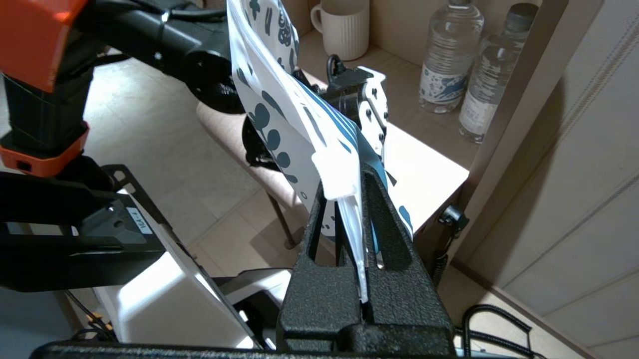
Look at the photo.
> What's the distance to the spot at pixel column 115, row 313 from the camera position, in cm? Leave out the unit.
27.8
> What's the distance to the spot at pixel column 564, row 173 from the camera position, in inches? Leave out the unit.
22.5
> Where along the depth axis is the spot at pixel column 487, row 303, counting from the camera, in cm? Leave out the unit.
102.5
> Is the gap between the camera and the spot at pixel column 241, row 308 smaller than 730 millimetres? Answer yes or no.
No.
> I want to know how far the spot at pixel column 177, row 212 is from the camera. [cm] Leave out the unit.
143.4
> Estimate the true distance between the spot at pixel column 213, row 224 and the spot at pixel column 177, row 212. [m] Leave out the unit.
0.196
